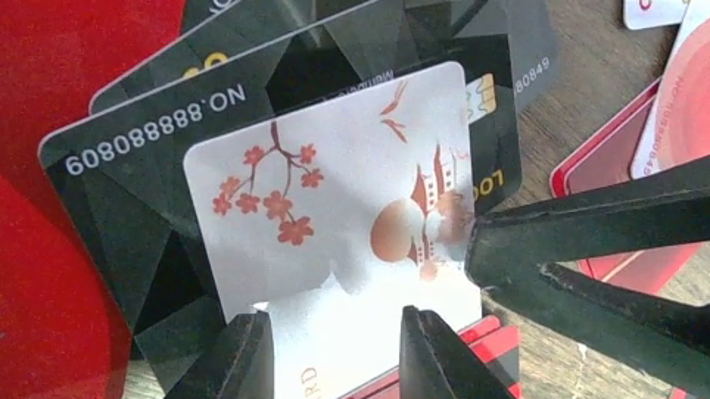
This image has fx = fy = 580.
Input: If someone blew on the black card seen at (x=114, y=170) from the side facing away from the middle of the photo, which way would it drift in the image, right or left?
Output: right
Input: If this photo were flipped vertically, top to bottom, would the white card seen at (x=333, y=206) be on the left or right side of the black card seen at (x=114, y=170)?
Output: right
